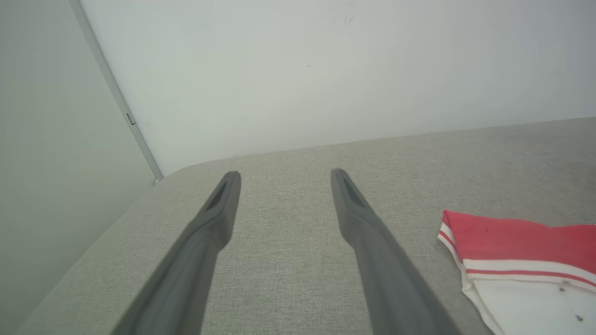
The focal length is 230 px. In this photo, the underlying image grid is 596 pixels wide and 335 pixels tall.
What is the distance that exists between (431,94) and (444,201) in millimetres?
444

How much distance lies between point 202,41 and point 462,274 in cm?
70.5

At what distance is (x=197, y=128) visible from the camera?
2.366 feet

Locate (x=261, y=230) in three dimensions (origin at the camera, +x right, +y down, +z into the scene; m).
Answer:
(-0.047, 0.090, 0.294)

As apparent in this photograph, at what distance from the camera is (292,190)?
364mm

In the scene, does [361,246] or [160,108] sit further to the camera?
[160,108]

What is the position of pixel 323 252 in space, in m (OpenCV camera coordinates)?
(0.028, 0.101, 0.251)

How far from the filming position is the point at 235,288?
231 millimetres

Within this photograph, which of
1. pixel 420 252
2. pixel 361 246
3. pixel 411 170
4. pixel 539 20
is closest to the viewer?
pixel 361 246

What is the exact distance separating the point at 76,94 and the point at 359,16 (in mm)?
722

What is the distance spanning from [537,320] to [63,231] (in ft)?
2.570

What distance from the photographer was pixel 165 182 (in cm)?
50.6

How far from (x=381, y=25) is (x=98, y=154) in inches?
31.49

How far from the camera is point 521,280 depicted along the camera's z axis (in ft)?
0.621

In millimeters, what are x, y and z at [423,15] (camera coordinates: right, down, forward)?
(301, -349, 537)

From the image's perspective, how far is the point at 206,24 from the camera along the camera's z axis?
22.81 inches

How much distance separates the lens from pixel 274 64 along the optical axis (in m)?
0.614

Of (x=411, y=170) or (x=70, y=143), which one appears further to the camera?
(x=70, y=143)

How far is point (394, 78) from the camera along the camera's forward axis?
0.608 meters

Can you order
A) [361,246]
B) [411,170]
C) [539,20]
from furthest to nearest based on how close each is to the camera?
[539,20], [411,170], [361,246]

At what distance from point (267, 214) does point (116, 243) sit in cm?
23.7

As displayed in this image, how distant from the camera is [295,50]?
0.593m

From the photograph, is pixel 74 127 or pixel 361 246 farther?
pixel 74 127
